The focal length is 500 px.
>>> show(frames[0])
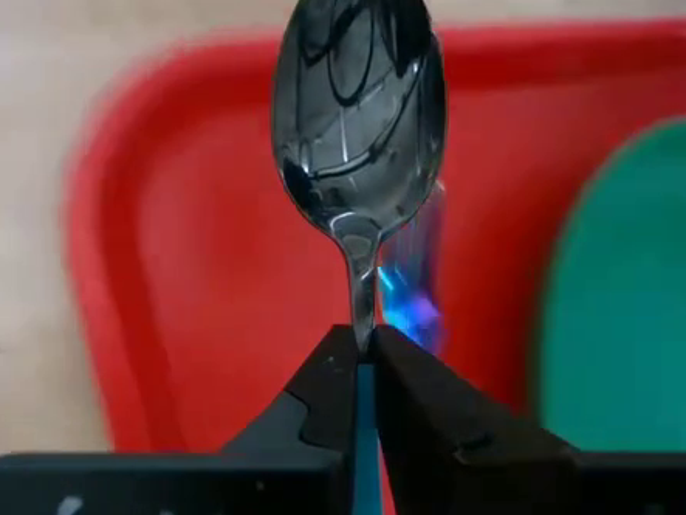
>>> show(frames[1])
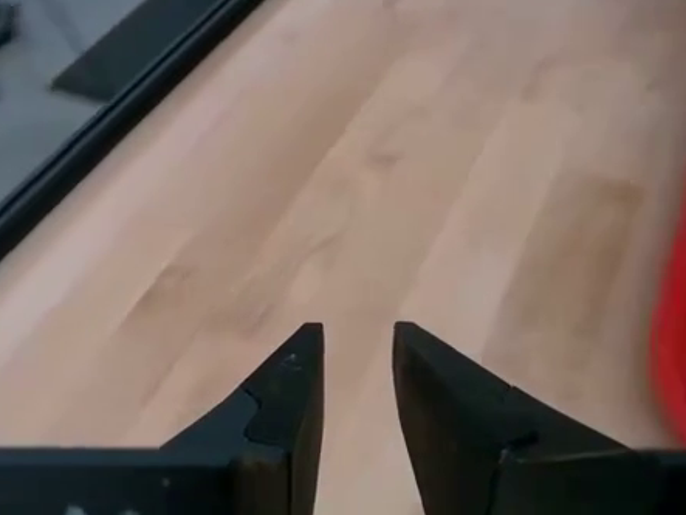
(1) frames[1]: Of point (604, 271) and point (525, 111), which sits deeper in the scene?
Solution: Point (525, 111).
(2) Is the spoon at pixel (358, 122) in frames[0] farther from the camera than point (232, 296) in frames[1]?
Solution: No.
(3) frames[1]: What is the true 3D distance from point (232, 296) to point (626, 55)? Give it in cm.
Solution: 32.3 cm.
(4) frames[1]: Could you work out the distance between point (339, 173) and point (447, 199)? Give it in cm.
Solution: 7.2 cm.
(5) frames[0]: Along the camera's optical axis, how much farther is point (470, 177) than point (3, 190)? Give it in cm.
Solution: 7.7 cm.
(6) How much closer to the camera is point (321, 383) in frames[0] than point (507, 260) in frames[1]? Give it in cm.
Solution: 20.7 cm.
